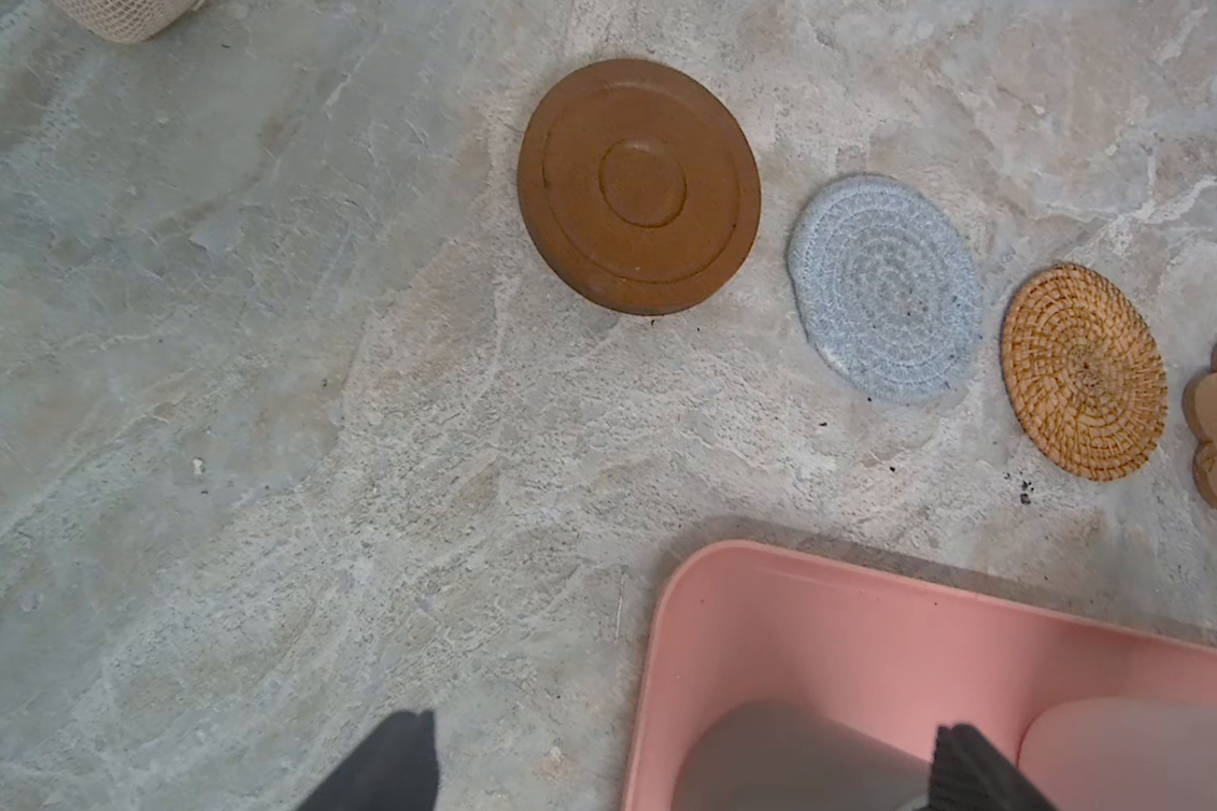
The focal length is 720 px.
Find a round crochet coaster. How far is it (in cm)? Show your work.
Location: (874, 257)
Edges: (856, 175), (916, 400)
Apparent span = √((916 - 856)² + (400 - 175)²) = 233 px
Real span ≈ 10.6 cm
Distance = focal length × real span / apparent span = 720 × 10.6 / 233 = 32.8 cm
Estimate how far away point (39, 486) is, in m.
0.23
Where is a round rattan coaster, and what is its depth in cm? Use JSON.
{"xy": [1081, 360], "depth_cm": 37.6}
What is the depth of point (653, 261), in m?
0.31
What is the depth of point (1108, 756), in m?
0.27
